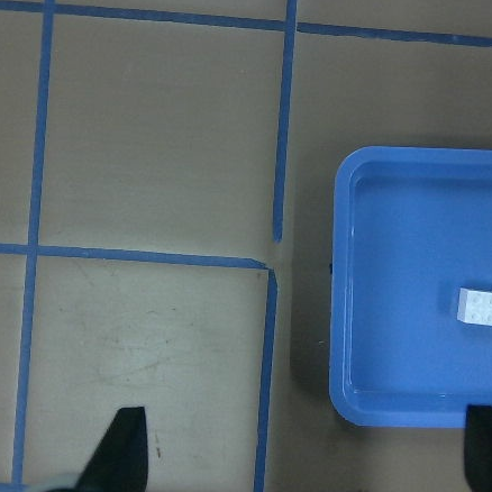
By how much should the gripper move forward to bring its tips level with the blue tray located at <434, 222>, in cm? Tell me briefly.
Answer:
The approach-axis offset between the TCP and the blue tray located at <434, 222> is 37.4 centimeters.
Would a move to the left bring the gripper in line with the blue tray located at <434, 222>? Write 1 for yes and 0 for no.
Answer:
0
